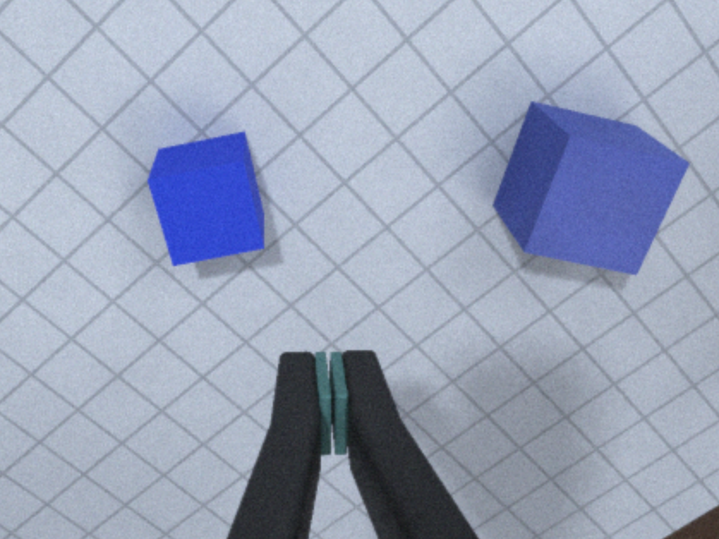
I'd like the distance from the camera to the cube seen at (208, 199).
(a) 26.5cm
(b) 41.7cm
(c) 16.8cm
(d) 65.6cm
(a)
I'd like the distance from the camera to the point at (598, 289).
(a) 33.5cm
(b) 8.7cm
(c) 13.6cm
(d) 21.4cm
(a)
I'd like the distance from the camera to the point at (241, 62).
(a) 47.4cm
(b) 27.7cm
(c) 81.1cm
(b)
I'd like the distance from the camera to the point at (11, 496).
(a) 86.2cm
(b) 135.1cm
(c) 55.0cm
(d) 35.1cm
(d)
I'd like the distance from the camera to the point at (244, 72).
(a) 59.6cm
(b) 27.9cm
(b)
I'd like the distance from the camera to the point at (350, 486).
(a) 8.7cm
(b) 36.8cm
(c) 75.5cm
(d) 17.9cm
(b)
